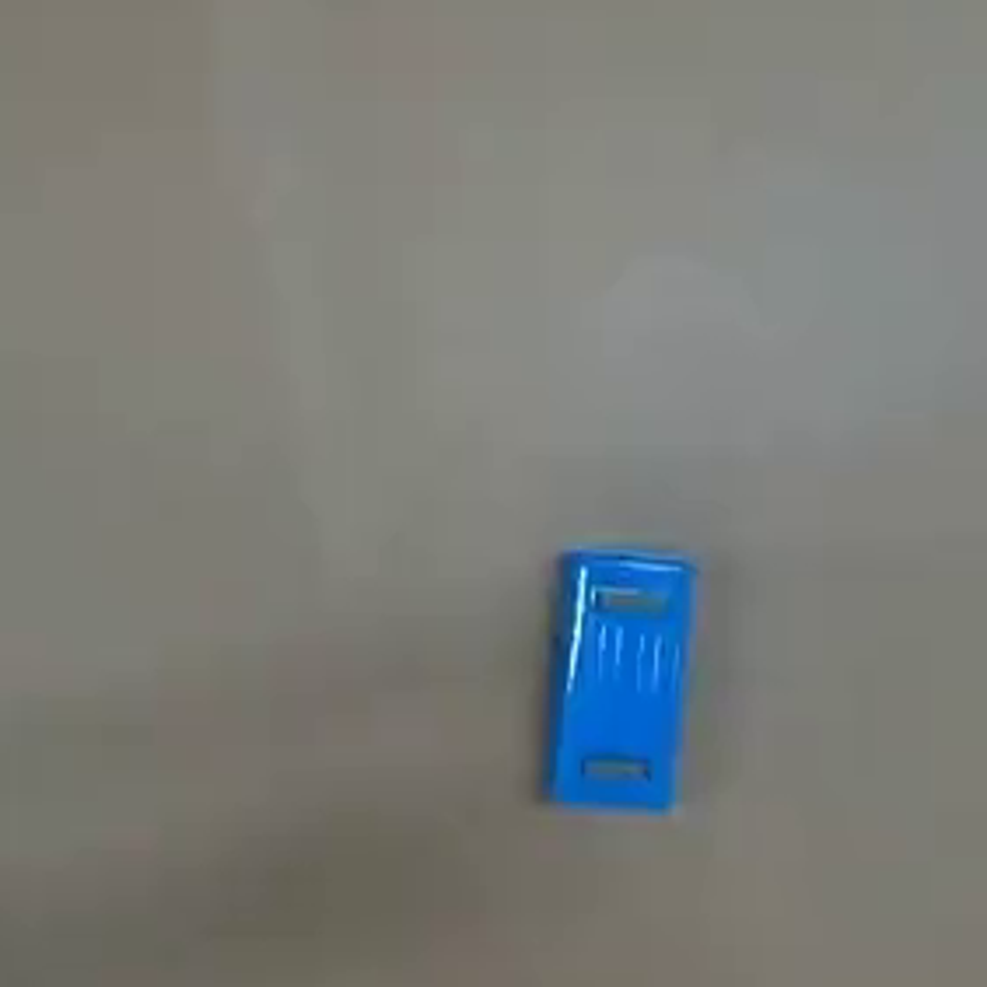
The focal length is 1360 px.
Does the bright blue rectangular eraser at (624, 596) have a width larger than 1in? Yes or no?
Yes.
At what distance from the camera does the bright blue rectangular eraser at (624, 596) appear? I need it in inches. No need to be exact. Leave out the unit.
22
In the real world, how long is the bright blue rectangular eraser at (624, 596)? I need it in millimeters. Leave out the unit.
108
